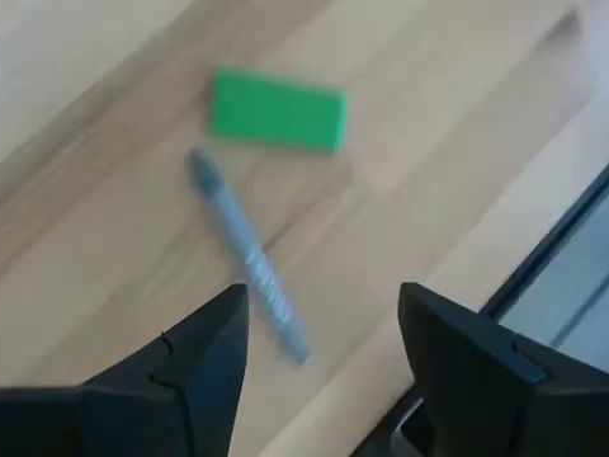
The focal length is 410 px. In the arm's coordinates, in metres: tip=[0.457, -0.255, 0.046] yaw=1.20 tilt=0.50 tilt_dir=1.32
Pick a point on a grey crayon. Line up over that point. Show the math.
Grey crayon: at (227, 213)
Going straight down, the gripper lands at: (258, 254)
Error right in the picture ≈ -0.010 m
Error up in the picture ≈ 0.017 m
Picture right, in the arm's axes = (cos(yaw), sin(yaw)) = (cos(1.20), sin(1.20)) = (0.362, 0.932)
Picture up, in the arm's axes = (-sin(yaw), cos(yaw)) = (-0.932, 0.362)
Move = error right × picture right + error up × picture up = -0.010 × (0.362, 0.932) + 0.017 × (-0.932, 0.362) = (-0.019, -0.003) m
New position = tip + move = (0.457, -0.255) + (-0.019, -0.003) = (0.438, -0.258) m
Distance to move = √((-0.019)² + (-0.003)²) = 0.019 m
Already lined up (within 0.02 m)? 0.019 < 0.02, so yes
